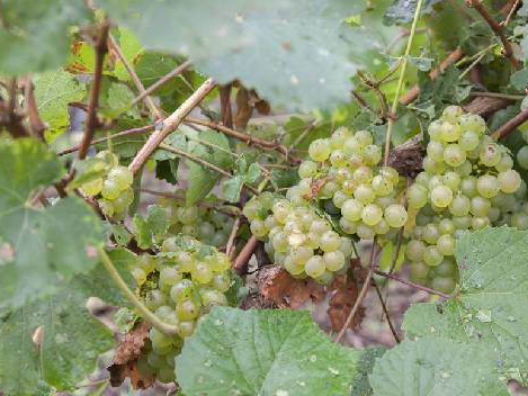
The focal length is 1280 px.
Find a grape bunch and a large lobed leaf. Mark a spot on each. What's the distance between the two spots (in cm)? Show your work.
Grape bunch: pixel (456, 194), depth ≈ 88.1 cm
Large lobed leaf: pixel (510, 308), depth ≈ 82.8 cm
Difference across the image ≈ 8.1 cm
Depth difference = 88.1 - 82.8 = 5.3 cm
Straight-line distance = √(difference across the image² + depth difference²) = √(8.1² + 5.3²) = 9.7 cm
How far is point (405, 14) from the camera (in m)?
0.911
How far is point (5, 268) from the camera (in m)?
0.646
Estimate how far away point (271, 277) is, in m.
0.852
